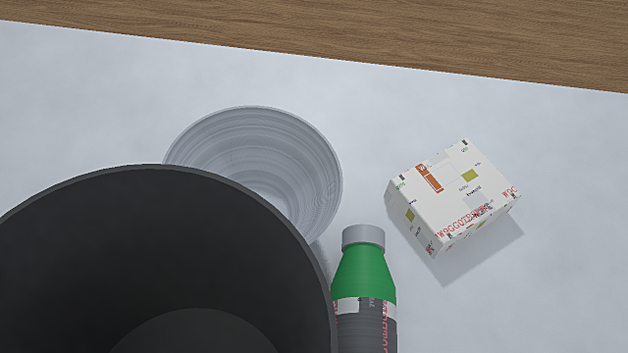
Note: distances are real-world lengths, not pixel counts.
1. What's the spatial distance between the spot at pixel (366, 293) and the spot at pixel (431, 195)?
9.8 centimeters
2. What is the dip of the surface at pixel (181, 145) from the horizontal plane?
70 deg
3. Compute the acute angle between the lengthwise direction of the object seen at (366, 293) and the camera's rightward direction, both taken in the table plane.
87 deg
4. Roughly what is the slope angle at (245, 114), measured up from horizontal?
72 deg
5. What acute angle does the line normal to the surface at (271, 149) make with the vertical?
58 deg
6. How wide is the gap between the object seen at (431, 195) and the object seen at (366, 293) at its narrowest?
2.9 centimeters
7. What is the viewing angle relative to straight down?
32 deg
